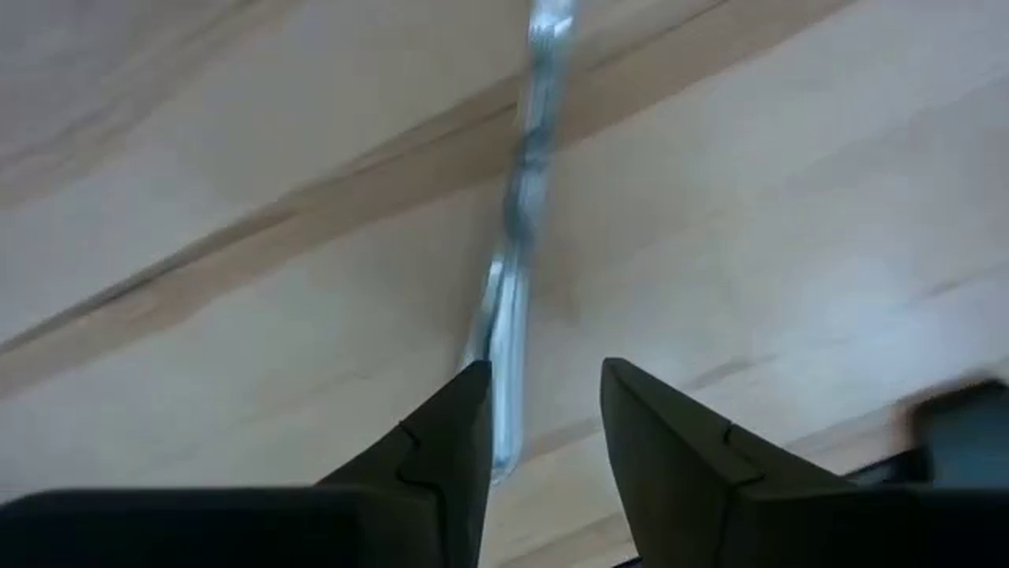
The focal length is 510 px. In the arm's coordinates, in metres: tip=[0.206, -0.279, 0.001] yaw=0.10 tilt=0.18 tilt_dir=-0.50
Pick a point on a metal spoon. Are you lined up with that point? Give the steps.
Metal spoon: pixel (517, 237)
Spot straight below the gripper: (539, 338)
Error right in the picture ≈ -0.005 m
Error up in the picture ≈ 0.027 m
Picture right, in the arm's axes = (cos(yaw), sin(yaw)) = (cos(0.10), sin(0.10)) = (0.995, 0.100)
Picture up, in the arm's axes = (-sin(yaw), cos(yaw)) = (-0.100, 0.995)
Move = error right × picture right + error up × picture up = -0.005 × (0.995, 0.100) + 0.027 × (-0.100, 0.995) = (-0.008, 0.026) m
New position = tip + move = (0.206, -0.279) + (-0.008, 0.026) = (0.198, -0.253) m
Length of the move = √((-0.008)² + 0.026²) = 0.027 m
Lined up (within 0.02 m)? 0.027 ≥ 0.02, so no
